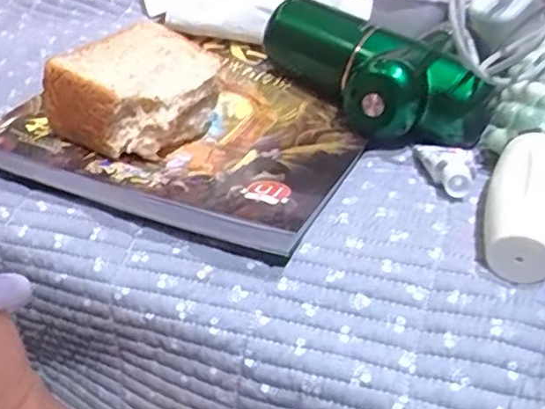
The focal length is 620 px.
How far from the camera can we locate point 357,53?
1.198 feet

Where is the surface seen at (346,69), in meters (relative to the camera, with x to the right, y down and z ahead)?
(0.041, -0.075, 0.354)

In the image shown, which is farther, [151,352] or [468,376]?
[151,352]

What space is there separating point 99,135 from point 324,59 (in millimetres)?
147

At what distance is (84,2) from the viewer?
0.453 m

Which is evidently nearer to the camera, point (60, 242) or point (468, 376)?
point (468, 376)

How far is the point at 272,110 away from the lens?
358 mm

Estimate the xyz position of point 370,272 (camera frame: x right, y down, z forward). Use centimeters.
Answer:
(3.9, 2.8, 26.0)

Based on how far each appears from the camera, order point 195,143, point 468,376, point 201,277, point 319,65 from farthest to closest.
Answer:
point 319,65, point 195,143, point 201,277, point 468,376

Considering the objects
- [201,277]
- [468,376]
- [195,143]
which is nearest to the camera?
[468,376]

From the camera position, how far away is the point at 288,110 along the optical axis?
1.189 ft

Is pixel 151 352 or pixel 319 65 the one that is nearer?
pixel 151 352

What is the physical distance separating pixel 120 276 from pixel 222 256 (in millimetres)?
46

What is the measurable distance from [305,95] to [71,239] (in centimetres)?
17.0

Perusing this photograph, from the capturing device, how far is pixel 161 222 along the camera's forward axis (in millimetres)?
270

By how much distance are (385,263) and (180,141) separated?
0.380 ft

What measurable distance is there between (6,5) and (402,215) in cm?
34.1

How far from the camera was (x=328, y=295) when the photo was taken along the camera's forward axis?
0.837 feet

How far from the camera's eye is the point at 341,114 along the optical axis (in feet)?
1.188

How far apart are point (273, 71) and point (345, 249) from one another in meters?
0.165

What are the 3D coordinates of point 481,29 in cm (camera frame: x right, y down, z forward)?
(12.1, -10.2, 37.9)

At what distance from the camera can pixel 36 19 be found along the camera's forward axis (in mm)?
440

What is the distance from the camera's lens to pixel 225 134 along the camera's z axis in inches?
13.06
